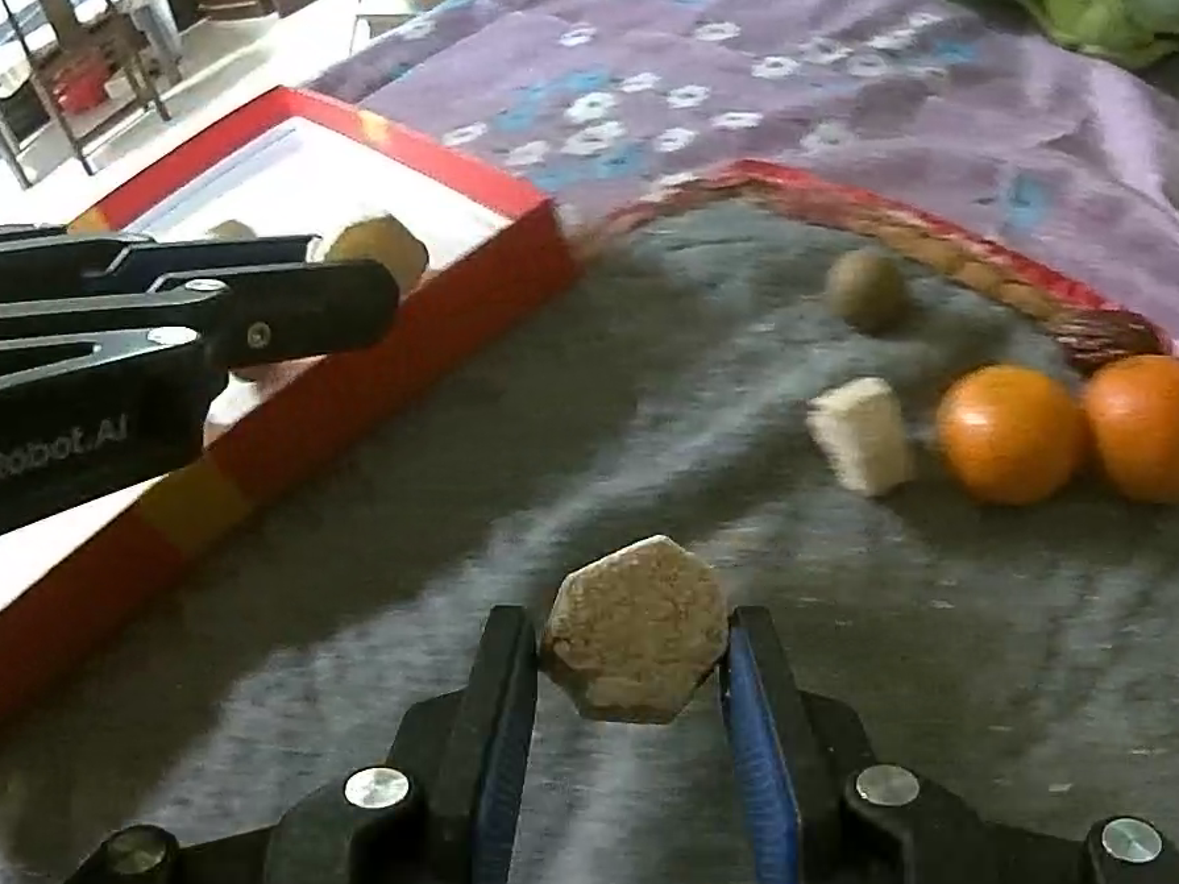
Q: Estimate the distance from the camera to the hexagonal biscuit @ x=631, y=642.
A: 113 millimeters
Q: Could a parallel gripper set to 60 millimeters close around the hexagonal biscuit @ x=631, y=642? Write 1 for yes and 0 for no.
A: 1
